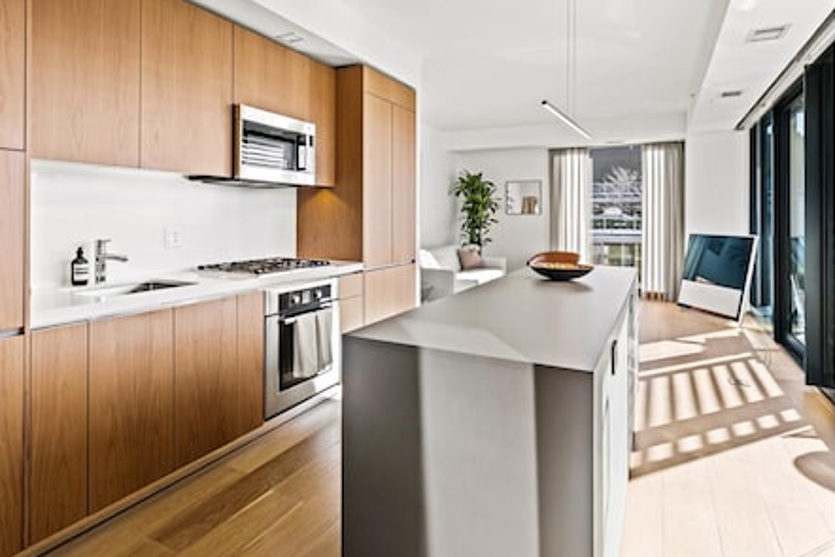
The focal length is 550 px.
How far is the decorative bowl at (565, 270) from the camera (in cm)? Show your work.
Endpoints: (530, 268), (593, 268)
Actual size ≈ 30.3 cm
Apparent size = 593 - 530 = 63 px
Distance from the camera = focal length * actual size / apparent size = 550 * 30.3 / 63 = 264.5 cm
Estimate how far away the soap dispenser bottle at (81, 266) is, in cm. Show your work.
Endpoints: (80, 245), (80, 286)
Actual size ≈ 19.6 cm
Apparent size = 286 - 245 = 41 px
Distance from the camera = focal length * actual size / apparent size = 550 * 19.6 / 41 = 262.9 cm
